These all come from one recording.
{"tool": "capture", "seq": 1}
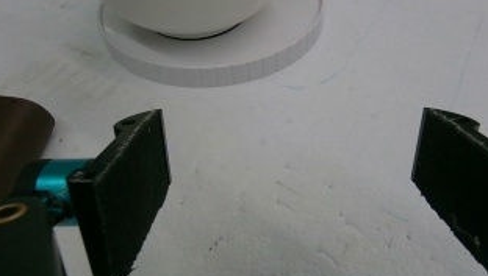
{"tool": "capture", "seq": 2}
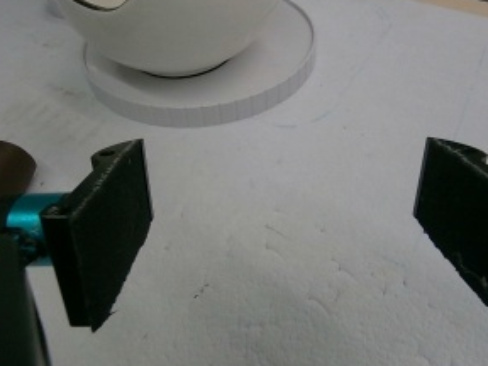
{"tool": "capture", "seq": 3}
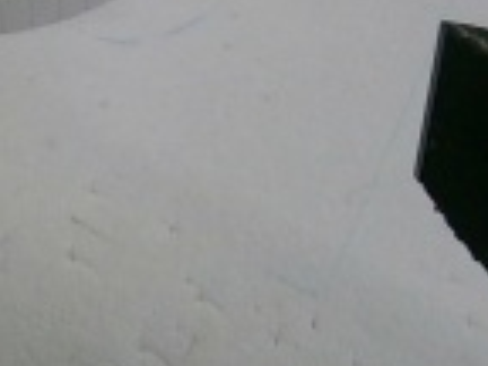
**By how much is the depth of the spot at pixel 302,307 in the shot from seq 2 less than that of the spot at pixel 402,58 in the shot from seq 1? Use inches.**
3.0 in

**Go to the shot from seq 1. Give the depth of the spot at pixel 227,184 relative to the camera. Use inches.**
about 6.7 in

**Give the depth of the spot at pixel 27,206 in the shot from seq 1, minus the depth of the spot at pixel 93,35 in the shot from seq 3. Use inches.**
-6.6 in

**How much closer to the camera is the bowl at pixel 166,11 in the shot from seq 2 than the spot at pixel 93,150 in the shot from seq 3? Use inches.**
1.4 in

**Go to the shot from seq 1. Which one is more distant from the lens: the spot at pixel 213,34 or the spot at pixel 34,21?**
the spot at pixel 34,21

